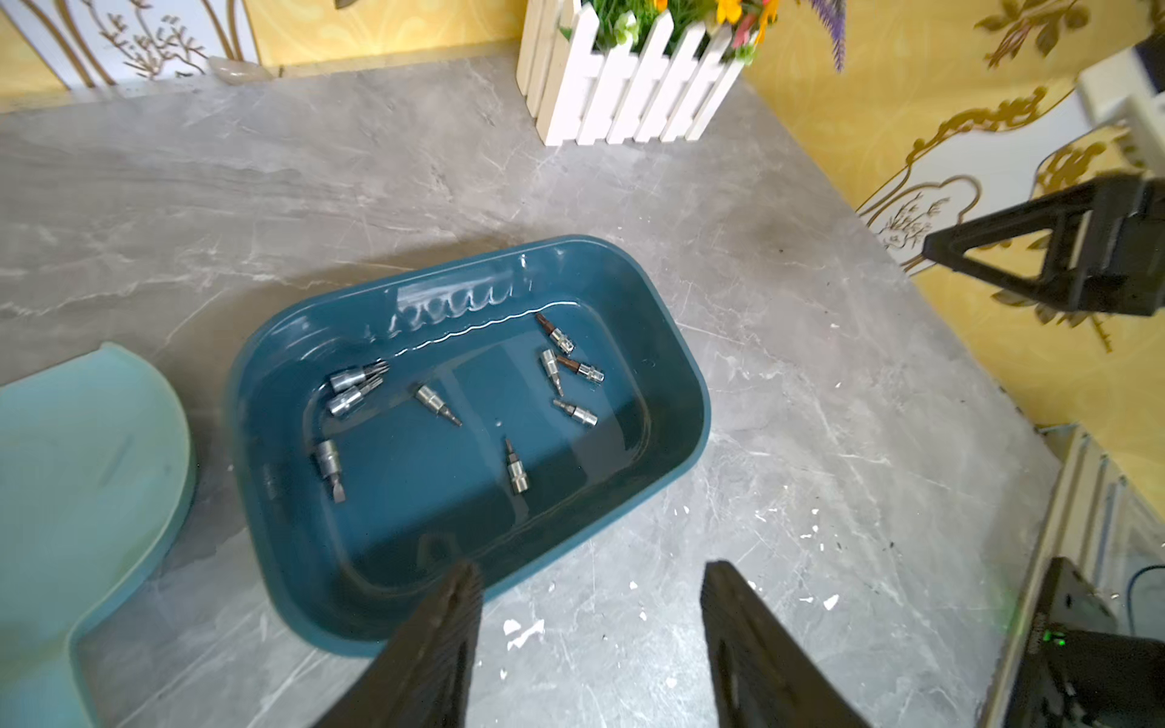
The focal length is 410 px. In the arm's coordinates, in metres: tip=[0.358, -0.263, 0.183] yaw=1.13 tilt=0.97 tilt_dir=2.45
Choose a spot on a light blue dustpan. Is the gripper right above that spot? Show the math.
Light blue dustpan: pixel (127, 420)
Going straight down, the gripper lands at: (506, 574)
Gap right in the picture ≈ -0.198 m
Gap up in the picture ≈ 0.070 m
Picture right, in the arm's axes = (cos(yaw), sin(yaw)) = (cos(1.13), sin(1.13)) = (0.427, 0.904)
Picture up, in the arm's axes = (-sin(yaw), cos(yaw)) = (-0.904, 0.427)
Move = gap right * picture right + gap up * picture up = -0.198 * (0.427, 0.904) + 0.070 * (-0.904, 0.427) = (-0.148, -0.149) m
Target = tip + move = (0.358, -0.263) + (-0.148, -0.149) = (0.210, -0.412) m
Length of the move = sqrt((-0.148)^2 + (-0.149)^2) = 0.210 m
Lined up (within 0.02 m)? 0.210 >= 0.02, so no
